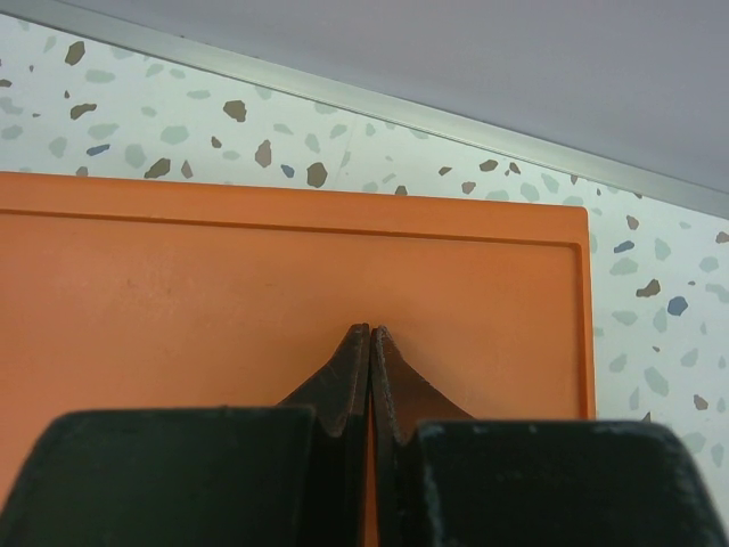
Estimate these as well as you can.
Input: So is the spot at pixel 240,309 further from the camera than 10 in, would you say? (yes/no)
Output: No.
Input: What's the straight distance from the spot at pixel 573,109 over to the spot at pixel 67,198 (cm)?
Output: Straight line: 30.9 cm.
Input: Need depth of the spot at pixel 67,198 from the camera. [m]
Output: Its depth is about 0.153 m.
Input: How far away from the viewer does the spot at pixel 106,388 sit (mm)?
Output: It's 145 mm away.
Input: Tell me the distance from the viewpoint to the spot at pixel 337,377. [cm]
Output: Maybe 9.8 cm.
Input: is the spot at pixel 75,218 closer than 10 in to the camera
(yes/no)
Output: Yes.
